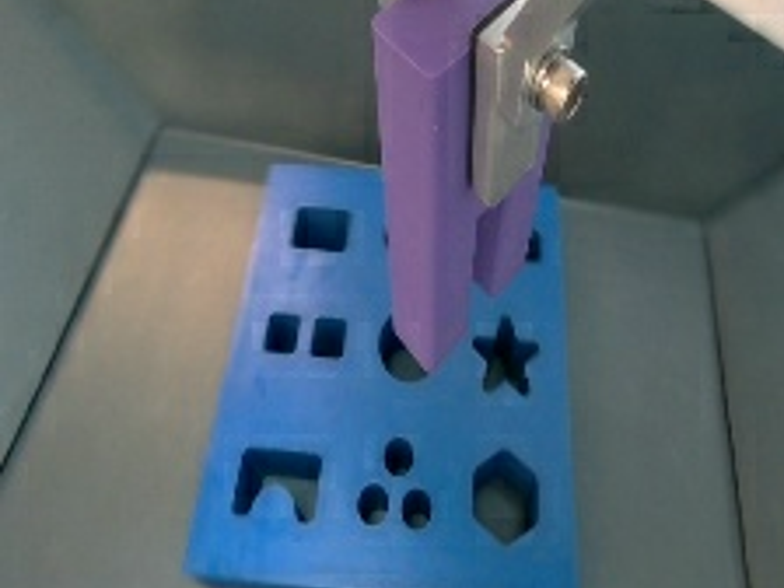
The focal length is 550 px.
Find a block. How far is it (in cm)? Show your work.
Location: (337, 467)
Edges: (228, 371), (566, 408)
Size in the image = √((566 − 228)² + (408 − 371)²) = 340 px
Physical size ≈ 22.4 cm
Depth = focal length × physical size ÷ size in the image = 550 × 22.4 ÷ 340 = 36.2 cm
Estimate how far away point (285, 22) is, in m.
0.445
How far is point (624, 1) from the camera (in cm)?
39.3
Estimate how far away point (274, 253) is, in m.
0.402
